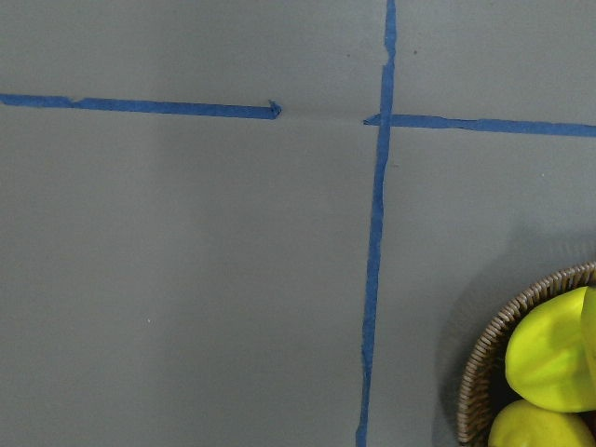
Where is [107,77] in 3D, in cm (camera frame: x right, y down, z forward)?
(-16.4, -12.4, 36.8)

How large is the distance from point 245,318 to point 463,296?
0.178 m

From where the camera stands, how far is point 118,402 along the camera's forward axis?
36.0 centimetres

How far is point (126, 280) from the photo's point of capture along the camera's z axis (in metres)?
0.362

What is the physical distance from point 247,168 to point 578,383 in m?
0.281

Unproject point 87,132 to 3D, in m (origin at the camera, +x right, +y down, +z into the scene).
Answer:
(-0.181, -0.076, 0.368)

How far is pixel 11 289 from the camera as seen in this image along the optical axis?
14.46 inches

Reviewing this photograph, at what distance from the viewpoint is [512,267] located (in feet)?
1.134

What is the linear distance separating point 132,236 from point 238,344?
12.7cm

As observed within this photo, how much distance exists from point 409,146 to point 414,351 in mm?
167

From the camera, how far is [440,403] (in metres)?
0.345

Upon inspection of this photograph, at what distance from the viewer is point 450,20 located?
1.163 ft

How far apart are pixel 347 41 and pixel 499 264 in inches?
8.71

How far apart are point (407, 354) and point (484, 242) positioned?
0.110 metres

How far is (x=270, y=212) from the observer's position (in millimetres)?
358

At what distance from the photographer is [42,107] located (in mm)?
371

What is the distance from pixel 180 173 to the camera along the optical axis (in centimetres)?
36.3

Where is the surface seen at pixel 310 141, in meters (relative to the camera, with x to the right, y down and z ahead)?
(0.009, -0.067, 0.358)
